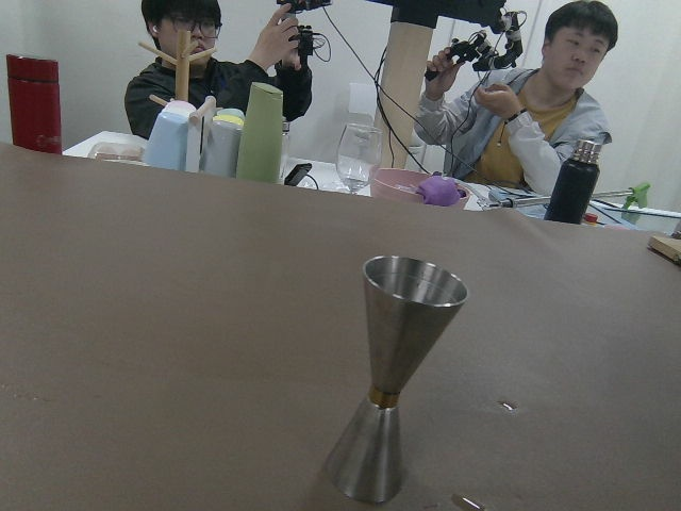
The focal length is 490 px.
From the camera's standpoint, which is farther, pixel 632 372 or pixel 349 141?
pixel 349 141

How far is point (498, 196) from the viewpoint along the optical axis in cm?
127.1

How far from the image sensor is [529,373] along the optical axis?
1.251ft

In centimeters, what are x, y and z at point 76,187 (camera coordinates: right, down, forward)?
(-31.3, -8.3, 58.5)

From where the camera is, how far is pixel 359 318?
415mm

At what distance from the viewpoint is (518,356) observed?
15.84 inches

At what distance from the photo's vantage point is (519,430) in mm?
316

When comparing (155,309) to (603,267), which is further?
(603,267)

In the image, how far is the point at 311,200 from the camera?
2.309ft

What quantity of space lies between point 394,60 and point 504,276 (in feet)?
2.94

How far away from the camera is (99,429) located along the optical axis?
0.851 feet

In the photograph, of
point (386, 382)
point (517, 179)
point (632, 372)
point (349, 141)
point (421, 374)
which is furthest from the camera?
point (517, 179)

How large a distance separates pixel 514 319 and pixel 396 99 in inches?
38.06

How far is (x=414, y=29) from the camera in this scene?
1244 millimetres

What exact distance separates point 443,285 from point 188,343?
0.20 metres

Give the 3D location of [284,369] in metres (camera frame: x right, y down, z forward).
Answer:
(-0.038, 0.075, 0.333)

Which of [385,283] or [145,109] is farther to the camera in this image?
[145,109]

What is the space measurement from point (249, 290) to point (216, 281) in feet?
0.10

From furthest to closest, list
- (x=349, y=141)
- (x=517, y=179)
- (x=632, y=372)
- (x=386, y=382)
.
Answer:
(x=517, y=179) → (x=349, y=141) → (x=632, y=372) → (x=386, y=382)

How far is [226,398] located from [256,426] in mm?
29

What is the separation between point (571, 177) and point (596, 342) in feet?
1.93

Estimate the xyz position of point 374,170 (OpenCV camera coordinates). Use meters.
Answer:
(0.055, -0.147, 0.830)

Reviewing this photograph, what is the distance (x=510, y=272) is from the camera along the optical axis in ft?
1.89
